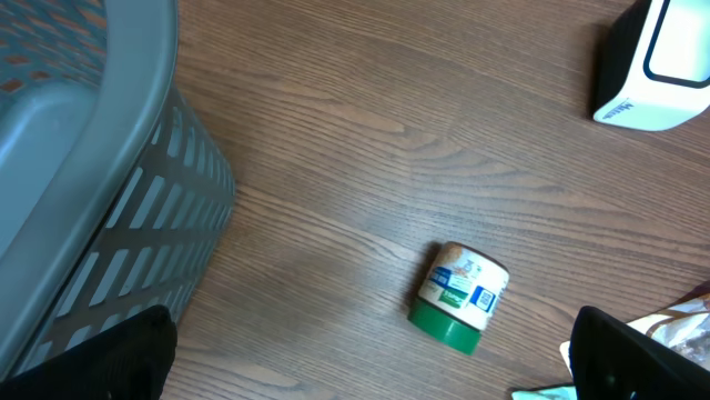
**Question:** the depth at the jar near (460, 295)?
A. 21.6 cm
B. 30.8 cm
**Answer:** B

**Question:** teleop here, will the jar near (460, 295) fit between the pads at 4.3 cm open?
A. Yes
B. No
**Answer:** B

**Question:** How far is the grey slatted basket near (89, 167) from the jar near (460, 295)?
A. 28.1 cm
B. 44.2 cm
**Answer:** A

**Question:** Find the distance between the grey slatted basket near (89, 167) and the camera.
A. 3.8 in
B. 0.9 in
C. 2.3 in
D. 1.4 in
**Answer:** A

